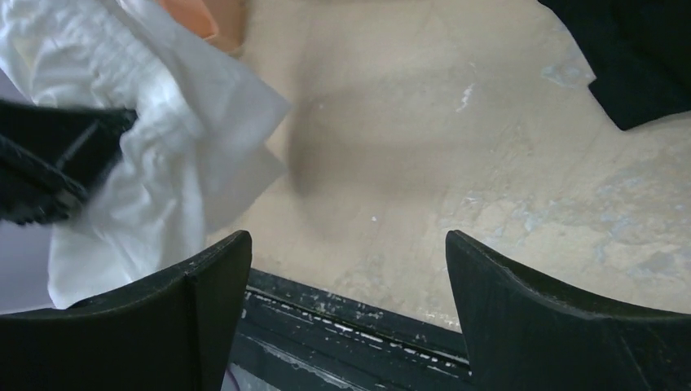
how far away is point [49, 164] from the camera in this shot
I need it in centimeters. Maybe 21.2 cm.
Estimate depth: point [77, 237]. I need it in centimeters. It's roughly 23.2 cm from the lens.
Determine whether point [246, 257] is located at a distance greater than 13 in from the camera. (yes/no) No
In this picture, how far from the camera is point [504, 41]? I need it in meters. I'd estimate 0.330 m.
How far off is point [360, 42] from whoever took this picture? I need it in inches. The depth is 16.8 in.
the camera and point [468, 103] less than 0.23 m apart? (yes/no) No
